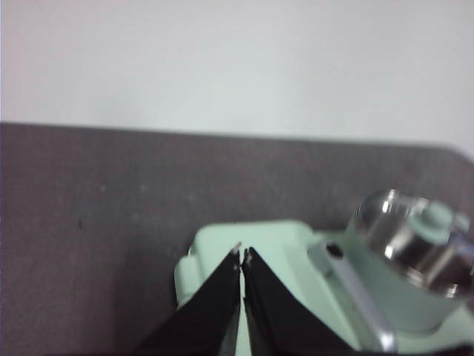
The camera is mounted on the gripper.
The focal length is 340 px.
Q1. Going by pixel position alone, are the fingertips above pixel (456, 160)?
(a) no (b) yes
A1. (a)

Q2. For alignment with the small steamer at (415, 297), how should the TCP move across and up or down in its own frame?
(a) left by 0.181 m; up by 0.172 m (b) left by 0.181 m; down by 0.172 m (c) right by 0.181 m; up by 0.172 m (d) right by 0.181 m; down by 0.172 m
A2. (d)

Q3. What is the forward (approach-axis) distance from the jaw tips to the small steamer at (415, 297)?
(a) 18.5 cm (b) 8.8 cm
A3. (a)

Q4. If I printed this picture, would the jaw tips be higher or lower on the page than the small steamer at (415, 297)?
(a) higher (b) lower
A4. (a)

